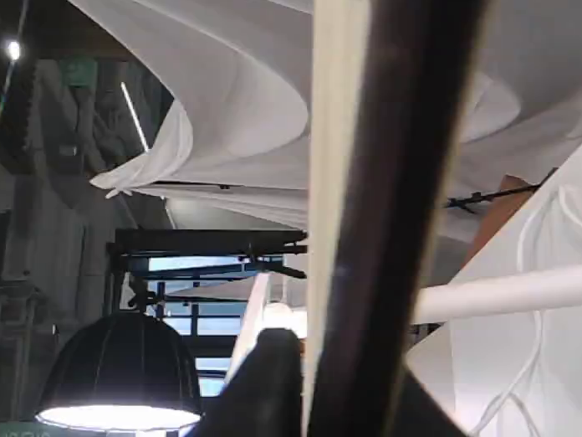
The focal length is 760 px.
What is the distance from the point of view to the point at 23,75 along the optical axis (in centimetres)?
551.0

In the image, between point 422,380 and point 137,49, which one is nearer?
point 422,380

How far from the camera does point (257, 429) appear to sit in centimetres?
8.4

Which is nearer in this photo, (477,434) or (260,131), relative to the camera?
(477,434)

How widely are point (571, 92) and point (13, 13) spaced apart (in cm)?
374.3

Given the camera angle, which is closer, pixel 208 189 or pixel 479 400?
pixel 479 400

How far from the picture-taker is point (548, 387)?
834 millimetres

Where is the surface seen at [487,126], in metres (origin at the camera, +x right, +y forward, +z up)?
(0.617, 2.369, 0.288)

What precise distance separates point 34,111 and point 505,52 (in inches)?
178.66

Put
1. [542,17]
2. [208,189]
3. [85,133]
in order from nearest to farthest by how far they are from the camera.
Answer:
[542,17] → [208,189] → [85,133]

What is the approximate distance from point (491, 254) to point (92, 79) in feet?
18.154

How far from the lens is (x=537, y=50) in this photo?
1.995 m

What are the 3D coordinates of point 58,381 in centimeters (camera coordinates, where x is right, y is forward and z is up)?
(-108.6, 364.5, -75.9)

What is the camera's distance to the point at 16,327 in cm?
559.1

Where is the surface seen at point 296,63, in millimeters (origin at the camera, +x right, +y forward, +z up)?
(15, 2063, 422)

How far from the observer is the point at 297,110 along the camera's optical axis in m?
2.288

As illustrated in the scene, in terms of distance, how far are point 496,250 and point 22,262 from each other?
202.92 inches

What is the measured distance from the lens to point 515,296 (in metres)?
0.583

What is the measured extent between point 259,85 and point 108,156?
4.377 m

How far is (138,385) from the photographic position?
11.751 feet

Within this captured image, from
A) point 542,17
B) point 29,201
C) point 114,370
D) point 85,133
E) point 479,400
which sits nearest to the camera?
point 479,400

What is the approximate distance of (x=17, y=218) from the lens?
5.567m

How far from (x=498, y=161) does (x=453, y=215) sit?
13.50 inches
